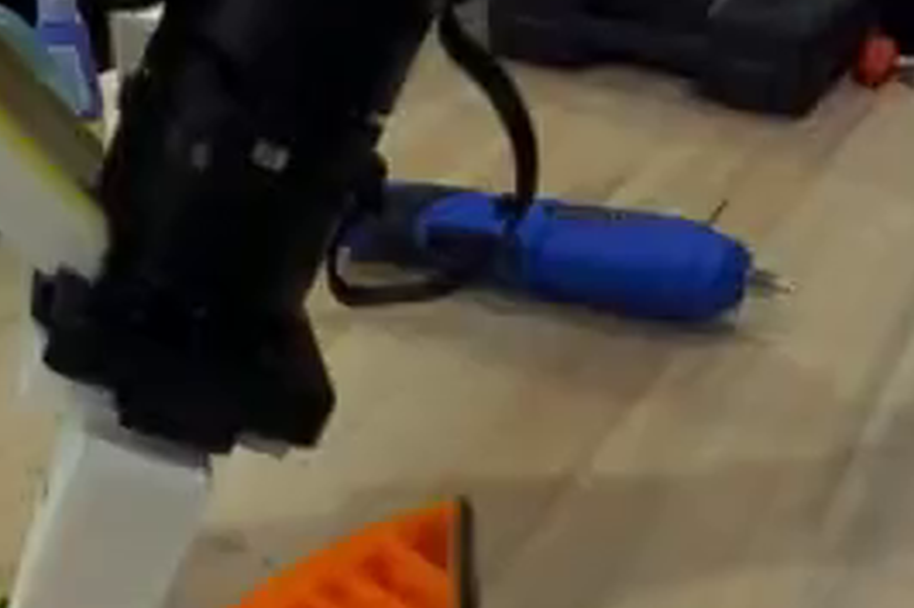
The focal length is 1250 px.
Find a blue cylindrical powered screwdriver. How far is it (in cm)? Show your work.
Location: (640, 262)
Opposite edges: (548, 298), (561, 203)
Size in pixels = √((561 − 548)² + (298 − 203)²) = 96 px
Physical size ≈ 4.4 cm
Distance = focal length × physical size / size in pixels = 1250 × 4.4 / 96 = 57.3 cm
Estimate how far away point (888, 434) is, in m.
0.513
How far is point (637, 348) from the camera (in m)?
0.564
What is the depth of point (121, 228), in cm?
27.5
